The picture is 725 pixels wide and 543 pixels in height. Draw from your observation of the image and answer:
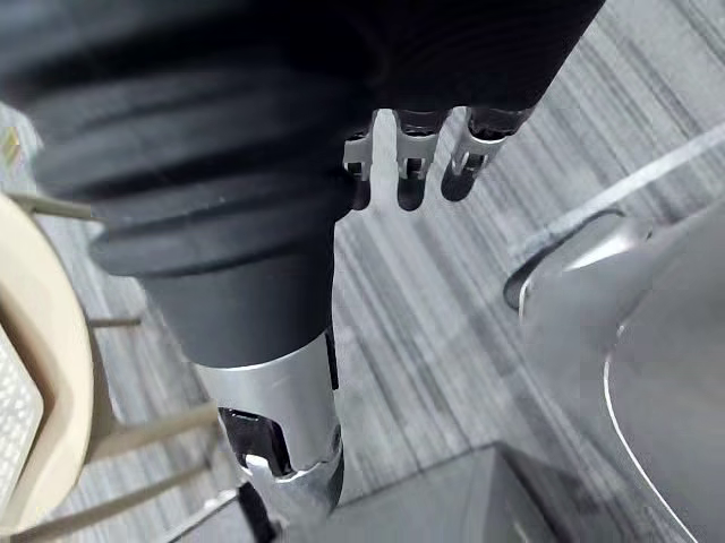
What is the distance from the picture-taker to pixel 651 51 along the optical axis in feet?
1.613

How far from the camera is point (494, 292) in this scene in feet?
1.819

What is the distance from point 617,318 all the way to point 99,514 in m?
0.829

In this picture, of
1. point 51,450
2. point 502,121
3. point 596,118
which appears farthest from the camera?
point 596,118

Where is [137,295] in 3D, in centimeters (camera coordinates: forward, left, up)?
(88.7, 55.1, -3.2)

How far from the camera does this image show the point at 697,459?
0.133m

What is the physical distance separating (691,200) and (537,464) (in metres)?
0.439

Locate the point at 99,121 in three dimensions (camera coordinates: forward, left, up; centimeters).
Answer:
(4.4, 3.3, 2.1)

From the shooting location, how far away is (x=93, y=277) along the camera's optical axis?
0.960 m

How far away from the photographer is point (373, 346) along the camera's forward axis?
634 millimetres

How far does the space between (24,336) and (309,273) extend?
41.3 cm

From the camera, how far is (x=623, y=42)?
50.4 cm

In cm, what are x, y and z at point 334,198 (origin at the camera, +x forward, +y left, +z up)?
(6.0, 0.3, 1.5)

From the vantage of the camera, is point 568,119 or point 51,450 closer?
point 51,450

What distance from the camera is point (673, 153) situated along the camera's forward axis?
19.05 inches

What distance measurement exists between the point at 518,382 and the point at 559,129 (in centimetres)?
40.0

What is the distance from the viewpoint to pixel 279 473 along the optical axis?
0.074 meters

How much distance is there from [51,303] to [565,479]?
684mm

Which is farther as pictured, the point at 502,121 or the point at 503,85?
the point at 502,121

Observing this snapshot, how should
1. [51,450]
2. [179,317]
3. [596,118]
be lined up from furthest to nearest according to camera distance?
[596,118], [51,450], [179,317]

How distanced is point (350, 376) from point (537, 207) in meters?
0.432

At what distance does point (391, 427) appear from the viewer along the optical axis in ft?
2.021
